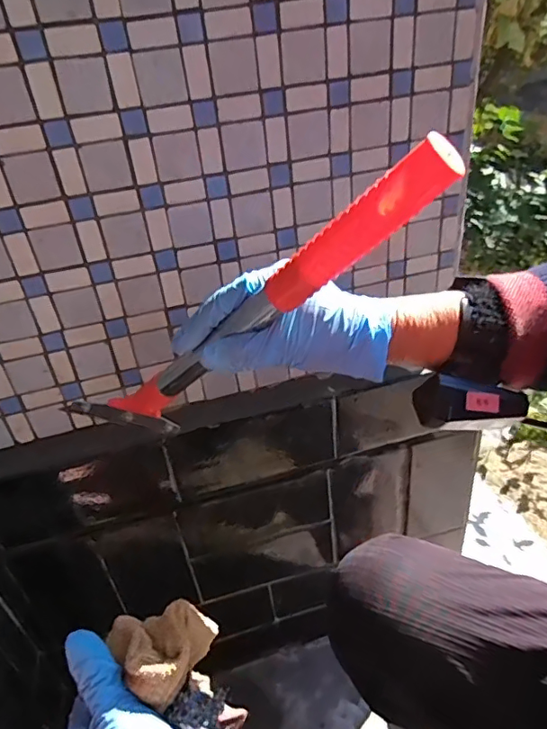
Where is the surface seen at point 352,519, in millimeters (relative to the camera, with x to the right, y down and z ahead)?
(158, 312, 1035)

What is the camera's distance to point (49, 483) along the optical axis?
1.864ft

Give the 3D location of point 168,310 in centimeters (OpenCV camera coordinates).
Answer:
(-10.8, -5.6, 52.8)

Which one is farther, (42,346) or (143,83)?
(42,346)

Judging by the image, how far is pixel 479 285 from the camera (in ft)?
1.127

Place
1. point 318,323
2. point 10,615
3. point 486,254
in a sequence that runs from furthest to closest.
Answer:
point 486,254, point 10,615, point 318,323

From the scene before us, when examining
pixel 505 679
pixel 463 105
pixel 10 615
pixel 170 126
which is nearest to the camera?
pixel 505 679

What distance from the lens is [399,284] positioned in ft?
1.931

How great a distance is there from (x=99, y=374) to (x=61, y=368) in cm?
3.8

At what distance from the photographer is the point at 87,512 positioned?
0.613 m

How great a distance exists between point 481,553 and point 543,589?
733mm

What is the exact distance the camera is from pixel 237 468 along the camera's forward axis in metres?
0.634

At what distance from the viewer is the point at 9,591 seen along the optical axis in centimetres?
64.2

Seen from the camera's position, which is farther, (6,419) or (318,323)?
(6,419)

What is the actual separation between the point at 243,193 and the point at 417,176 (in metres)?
0.284

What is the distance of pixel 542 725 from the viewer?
372 mm

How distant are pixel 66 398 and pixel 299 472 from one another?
299 mm

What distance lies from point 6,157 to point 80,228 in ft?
0.251

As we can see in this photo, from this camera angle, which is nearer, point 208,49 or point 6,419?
point 208,49

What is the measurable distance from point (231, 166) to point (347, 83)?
12.7cm

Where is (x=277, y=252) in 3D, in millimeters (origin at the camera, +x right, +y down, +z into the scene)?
(4, -114, 526)

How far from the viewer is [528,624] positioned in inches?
15.85

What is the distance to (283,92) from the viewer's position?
45.3 cm
